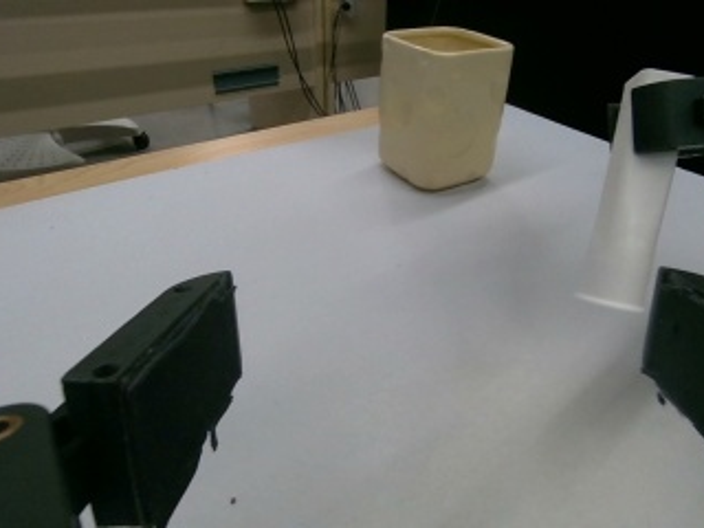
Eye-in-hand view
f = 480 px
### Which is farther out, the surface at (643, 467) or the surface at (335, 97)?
surface at (335, 97)

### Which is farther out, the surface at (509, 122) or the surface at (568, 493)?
surface at (509, 122)

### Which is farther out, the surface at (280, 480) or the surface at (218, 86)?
surface at (218, 86)

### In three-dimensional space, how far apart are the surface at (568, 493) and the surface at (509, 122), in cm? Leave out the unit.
44.6

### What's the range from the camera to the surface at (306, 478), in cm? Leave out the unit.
19.2

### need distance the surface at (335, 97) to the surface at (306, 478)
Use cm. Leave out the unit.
158.6

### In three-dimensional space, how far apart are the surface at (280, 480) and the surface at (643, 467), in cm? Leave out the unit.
15.1

